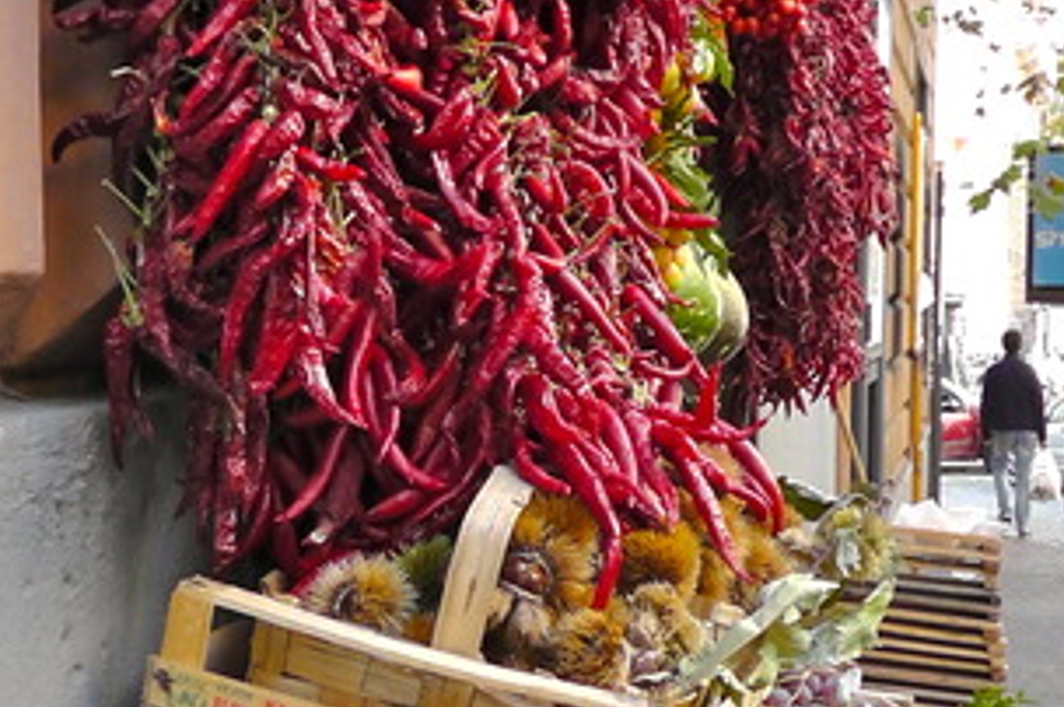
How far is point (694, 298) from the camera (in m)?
2.84
